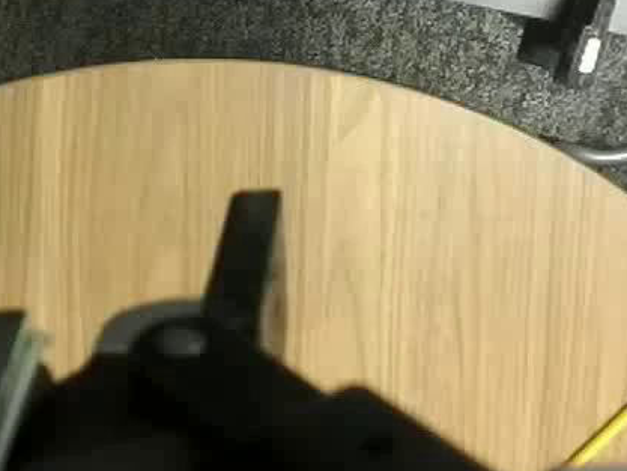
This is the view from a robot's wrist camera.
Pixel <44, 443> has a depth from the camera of 11.4 cm.
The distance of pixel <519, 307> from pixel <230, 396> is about 63.2 cm.
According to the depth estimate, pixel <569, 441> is 75.4 cm from the camera.
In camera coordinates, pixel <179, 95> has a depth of 67.8 cm.
